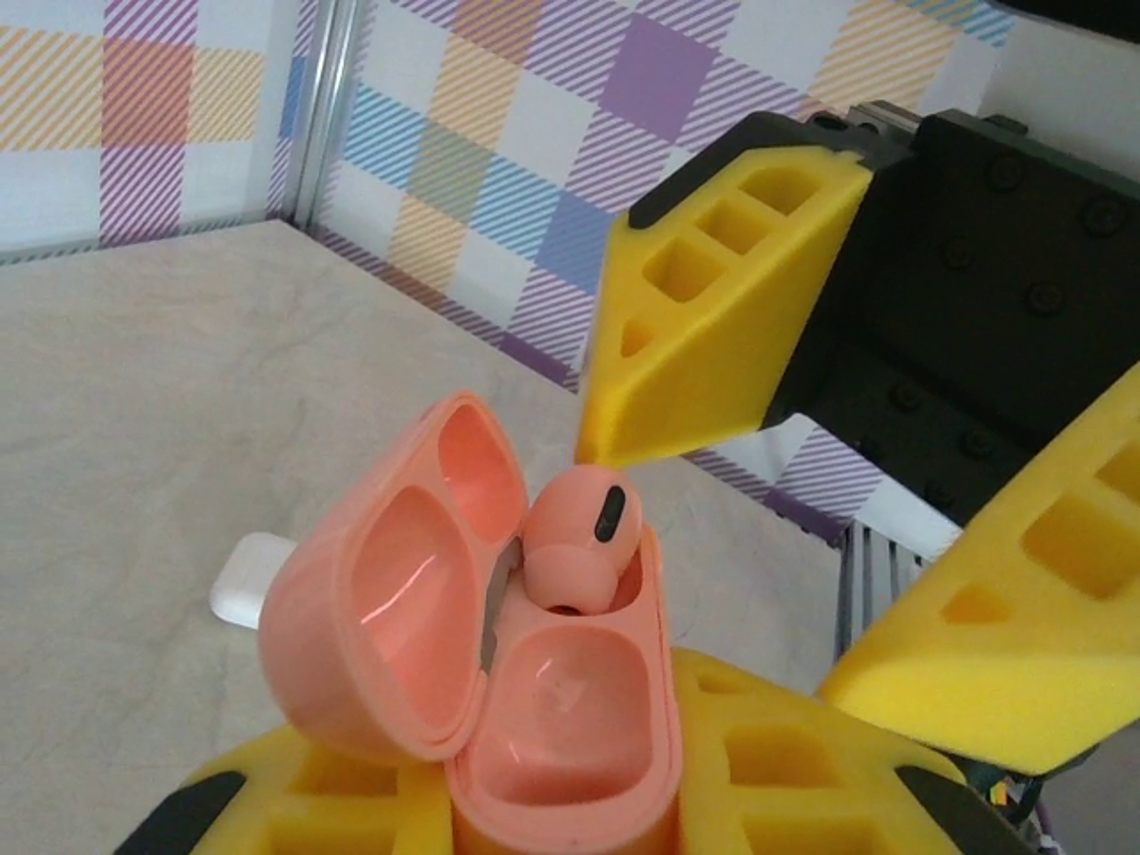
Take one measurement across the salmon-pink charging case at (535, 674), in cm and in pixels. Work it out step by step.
Actual size ~ 3.9 cm
Edges: (326, 517), (677, 780)
Apparent size = sqrt((677 - 326)**2 + (780 - 517)**2) = 439 px
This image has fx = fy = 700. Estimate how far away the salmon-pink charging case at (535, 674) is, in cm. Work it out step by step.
Distance = focal length * actual size / apparent size = 700 * 3.9 / 439 = 6.2 cm
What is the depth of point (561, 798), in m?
0.064
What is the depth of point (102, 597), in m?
0.357
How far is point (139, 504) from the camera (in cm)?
41.0
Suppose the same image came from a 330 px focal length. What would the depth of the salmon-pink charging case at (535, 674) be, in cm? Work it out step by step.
Distance = focal length * actual size / apparent size = 330 * 3.9 / 439 = 2.9 cm
